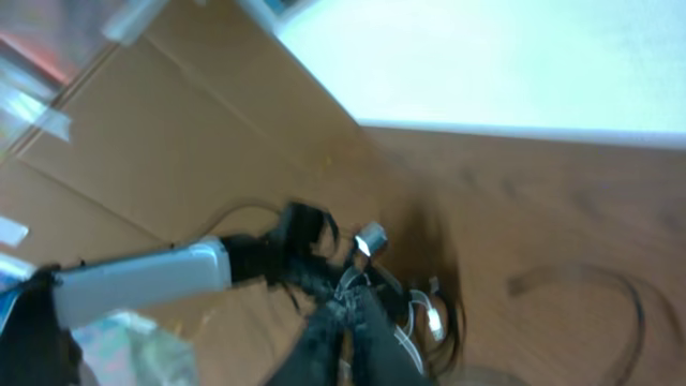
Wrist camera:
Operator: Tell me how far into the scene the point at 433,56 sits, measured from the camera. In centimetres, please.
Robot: 60cm or so.
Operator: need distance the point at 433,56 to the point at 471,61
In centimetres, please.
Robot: 8cm or so.
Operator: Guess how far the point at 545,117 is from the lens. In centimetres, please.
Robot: Somewhere near 53cm.
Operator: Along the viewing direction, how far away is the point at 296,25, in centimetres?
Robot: 84cm.
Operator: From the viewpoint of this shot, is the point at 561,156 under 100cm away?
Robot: Yes
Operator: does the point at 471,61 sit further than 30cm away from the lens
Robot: Yes
